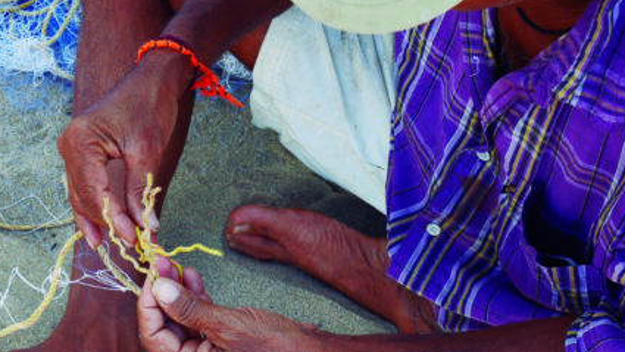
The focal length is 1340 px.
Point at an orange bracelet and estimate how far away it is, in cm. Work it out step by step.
Position in the image: (202, 69)
Edge pixels: (152, 40), (243, 106)
Size in pixels = √((243 - 152)² + (106 - 40)²) = 112 px
Real size ≈ 8.5 cm
Depth = focal length · real size / size in pixels = 1340 · 8.5 / 112 = 101.7 cm
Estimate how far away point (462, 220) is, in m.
0.943
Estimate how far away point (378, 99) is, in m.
1.025
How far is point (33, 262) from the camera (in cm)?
110.9
